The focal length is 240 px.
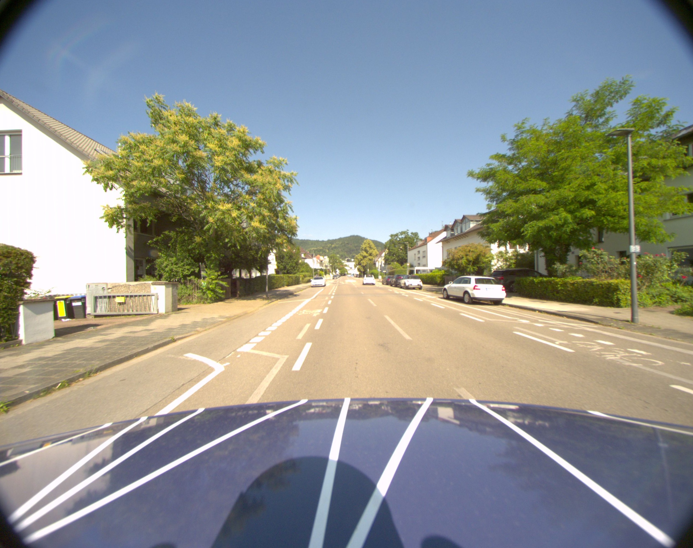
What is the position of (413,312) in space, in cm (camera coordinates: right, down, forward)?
(281, 153, 1039)

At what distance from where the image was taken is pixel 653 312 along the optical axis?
9.00 meters

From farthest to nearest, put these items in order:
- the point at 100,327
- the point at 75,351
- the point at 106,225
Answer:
the point at 106,225 > the point at 100,327 > the point at 75,351

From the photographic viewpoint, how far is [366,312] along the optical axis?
10615mm

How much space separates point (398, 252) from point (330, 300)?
60.6 m

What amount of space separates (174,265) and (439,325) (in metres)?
13.2

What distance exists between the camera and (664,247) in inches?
504

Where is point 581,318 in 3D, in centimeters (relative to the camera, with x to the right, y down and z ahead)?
(817, 147, 852)

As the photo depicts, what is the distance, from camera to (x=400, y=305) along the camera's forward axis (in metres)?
12.6

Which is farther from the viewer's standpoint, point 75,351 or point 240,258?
point 240,258

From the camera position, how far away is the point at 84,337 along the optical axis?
22.1 ft

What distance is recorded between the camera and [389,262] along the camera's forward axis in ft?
246

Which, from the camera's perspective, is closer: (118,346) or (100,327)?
(118,346)

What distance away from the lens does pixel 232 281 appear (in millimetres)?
18789

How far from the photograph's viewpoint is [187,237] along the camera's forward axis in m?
15.1

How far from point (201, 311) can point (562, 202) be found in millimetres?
17971

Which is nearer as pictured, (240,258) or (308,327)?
(308,327)

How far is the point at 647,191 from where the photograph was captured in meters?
11.1

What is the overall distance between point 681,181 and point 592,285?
8.06 meters

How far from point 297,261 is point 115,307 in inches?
1078

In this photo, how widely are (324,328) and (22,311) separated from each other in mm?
6927

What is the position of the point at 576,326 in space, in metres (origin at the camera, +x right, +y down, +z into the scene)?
(7.39, 1.59, 7.85)

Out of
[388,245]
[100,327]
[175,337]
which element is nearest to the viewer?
[175,337]
